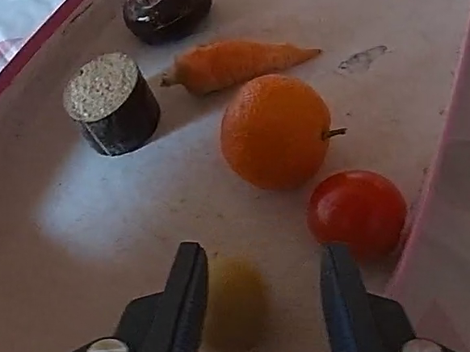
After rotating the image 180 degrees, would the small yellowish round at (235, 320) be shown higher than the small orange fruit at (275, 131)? yes
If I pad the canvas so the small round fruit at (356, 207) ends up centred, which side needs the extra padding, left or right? right
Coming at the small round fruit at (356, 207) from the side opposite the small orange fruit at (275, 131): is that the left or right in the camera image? right
